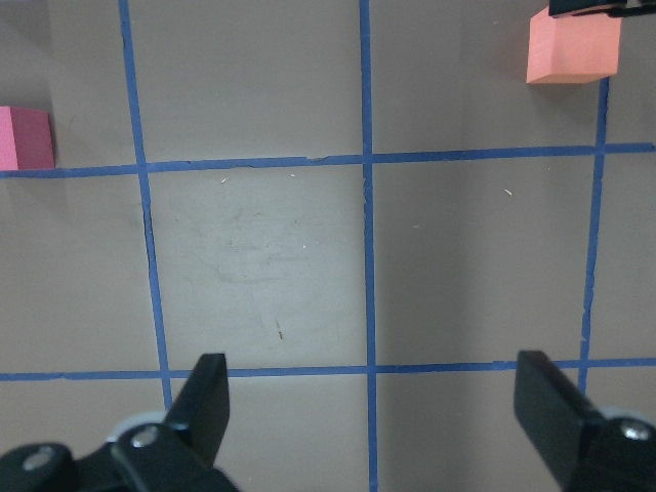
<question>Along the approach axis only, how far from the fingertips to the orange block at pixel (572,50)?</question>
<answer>300 mm along the approach axis.</answer>
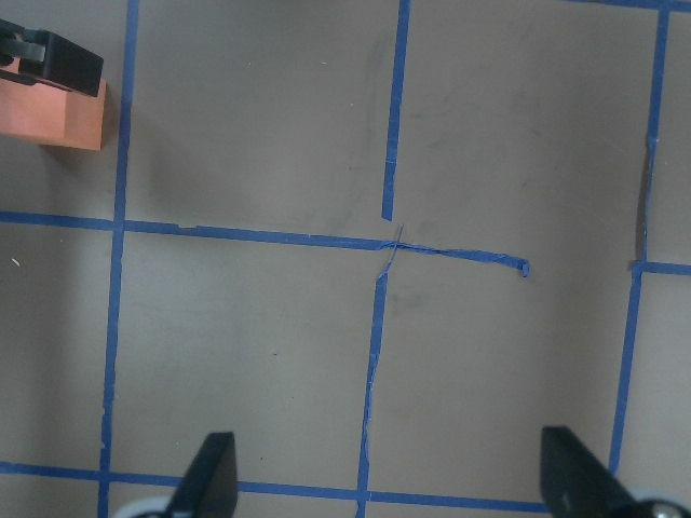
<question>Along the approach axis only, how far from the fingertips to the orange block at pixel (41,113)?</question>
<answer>248 mm along the approach axis.</answer>
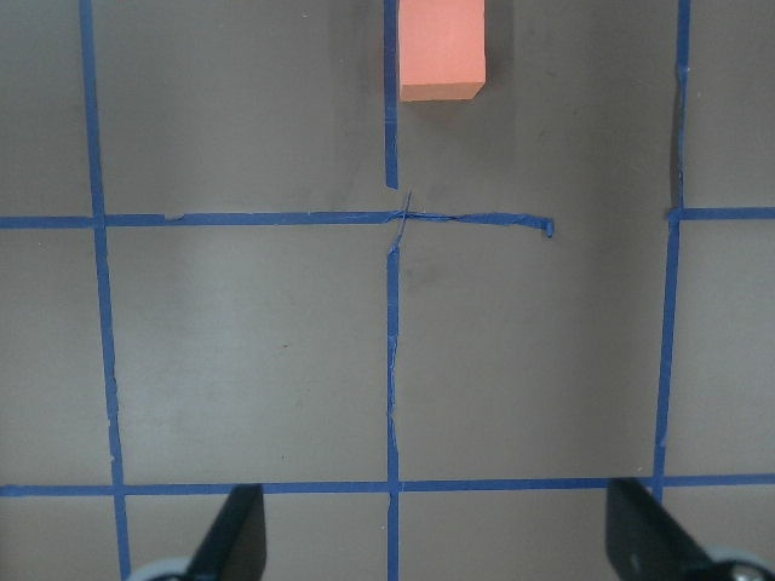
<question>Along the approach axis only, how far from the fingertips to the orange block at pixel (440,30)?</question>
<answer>261 mm along the approach axis.</answer>
